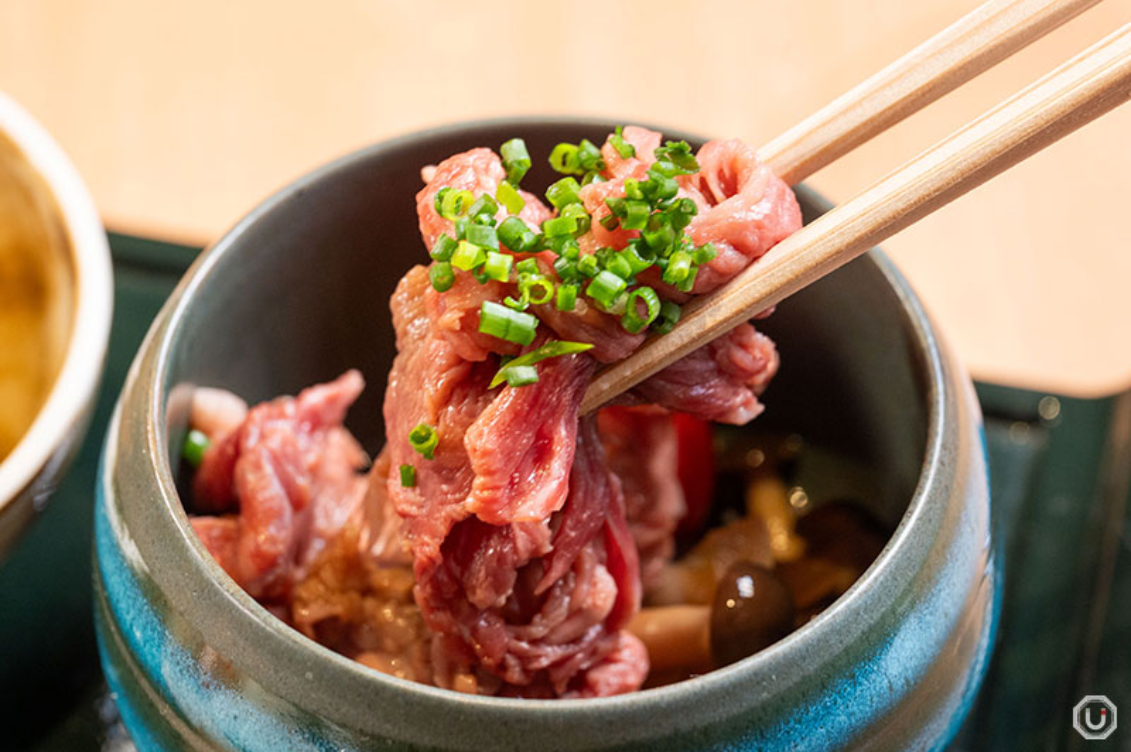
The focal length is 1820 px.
Would you mind estimating how wide the mushroom located at 748,612 is? Report lengths in centimetres.
Answer: 1.6 cm
Determine the length of the chopped green onion located at 540,356. Report lengths in centimetres.
Answer: 1.3 cm
Which is farther from the spot the photo was taken from, the mushroom stem located at 676,636 or the chopped green onion located at 540,356?
Answer: the mushroom stem
Let me check the distance from the mushroom stem located at 676,636 to the mushroom located at 748,612. Report lengths in centimetres.
Answer: 1.5 cm
Could you estimate how far the mushroom located at 748,612 is from the camera? Report lengths in centimetres.
Answer: 26.3 cm
